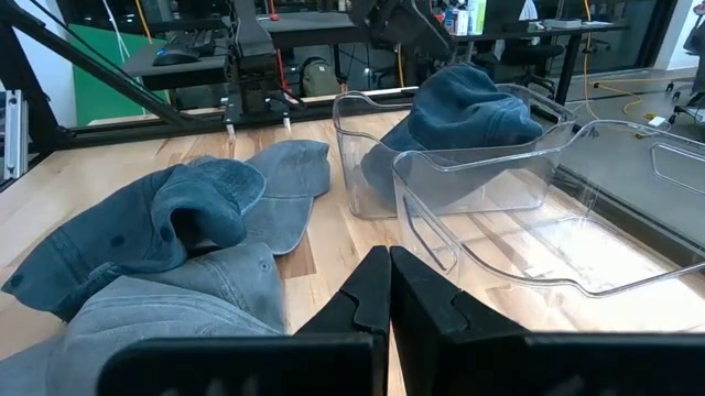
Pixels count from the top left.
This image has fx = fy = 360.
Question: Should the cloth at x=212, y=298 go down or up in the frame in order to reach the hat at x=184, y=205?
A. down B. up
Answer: B.

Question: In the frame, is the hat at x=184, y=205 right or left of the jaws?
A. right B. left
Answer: B.

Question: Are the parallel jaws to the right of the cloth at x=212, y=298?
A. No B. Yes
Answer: B.

